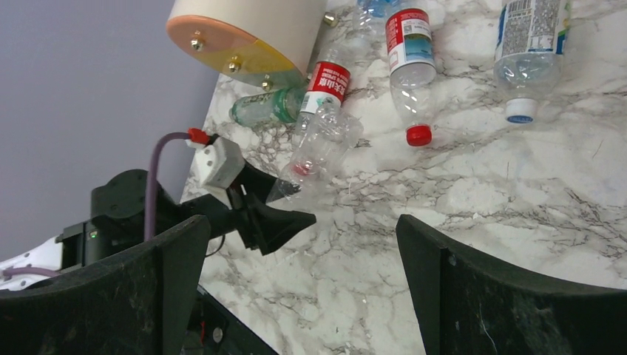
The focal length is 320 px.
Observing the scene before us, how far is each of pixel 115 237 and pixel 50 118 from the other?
0.540m

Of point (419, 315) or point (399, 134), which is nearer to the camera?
point (419, 315)

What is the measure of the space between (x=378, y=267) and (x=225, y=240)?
376mm

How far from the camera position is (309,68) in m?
0.625

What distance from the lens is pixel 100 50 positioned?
2.369ft

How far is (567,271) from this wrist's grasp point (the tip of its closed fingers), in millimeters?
324

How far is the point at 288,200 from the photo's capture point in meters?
0.456

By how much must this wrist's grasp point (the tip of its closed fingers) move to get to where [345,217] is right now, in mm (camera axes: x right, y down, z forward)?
(54, 41, 362)

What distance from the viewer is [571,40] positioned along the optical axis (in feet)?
1.190

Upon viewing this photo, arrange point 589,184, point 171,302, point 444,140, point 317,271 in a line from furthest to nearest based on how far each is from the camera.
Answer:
point 317,271 > point 444,140 > point 589,184 > point 171,302

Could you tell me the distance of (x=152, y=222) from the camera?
0.312 m

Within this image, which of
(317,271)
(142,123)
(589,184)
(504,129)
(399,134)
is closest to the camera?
(589,184)

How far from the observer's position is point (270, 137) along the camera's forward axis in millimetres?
678

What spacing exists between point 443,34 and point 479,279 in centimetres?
48.4

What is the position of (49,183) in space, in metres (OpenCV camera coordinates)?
(-0.588, 0.007, 0.698)

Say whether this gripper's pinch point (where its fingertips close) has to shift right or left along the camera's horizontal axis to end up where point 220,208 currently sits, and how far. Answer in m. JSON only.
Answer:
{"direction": "left", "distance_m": 0.105}

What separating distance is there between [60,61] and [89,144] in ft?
0.602

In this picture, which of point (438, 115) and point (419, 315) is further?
point (438, 115)

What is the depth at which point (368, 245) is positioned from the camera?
47.4cm

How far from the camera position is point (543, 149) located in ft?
1.176

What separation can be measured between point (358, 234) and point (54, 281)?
1.425 ft

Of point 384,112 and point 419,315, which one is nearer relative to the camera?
point 419,315

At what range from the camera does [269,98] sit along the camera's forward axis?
23.77 inches

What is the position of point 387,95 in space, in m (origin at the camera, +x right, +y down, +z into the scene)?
(0.114, -0.133, 0.509)

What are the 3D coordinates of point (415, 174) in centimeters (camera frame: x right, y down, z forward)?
(14.0, -0.7, 45.1)

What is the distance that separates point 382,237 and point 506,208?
0.538 ft

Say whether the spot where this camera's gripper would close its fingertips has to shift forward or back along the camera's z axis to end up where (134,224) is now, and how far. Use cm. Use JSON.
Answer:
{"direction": "forward", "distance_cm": 16.6}
